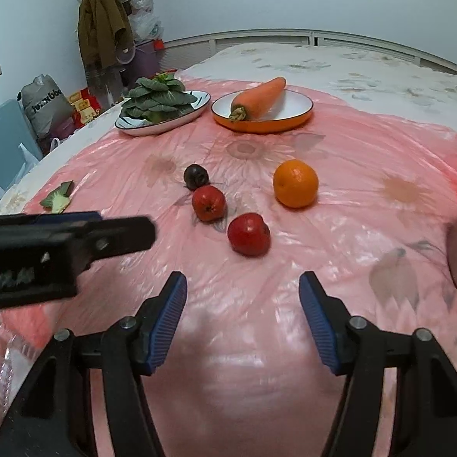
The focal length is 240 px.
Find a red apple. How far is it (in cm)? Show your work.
Pixel: (248, 232)
Edge pixels: (246, 213), (251, 256)
Size in the image = sqrt((251 - 246)^2 + (256 - 213)^2) = 43 px
True size ≈ 3.3 cm
Depth = focal length * true size / size in the image = 240 * 3.3 / 43 = 18.4 cm
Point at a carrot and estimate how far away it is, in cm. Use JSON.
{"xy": [252, 103], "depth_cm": 31.7}
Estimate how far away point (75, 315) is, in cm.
15.1
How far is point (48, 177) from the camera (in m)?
0.330
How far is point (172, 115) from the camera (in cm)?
36.2
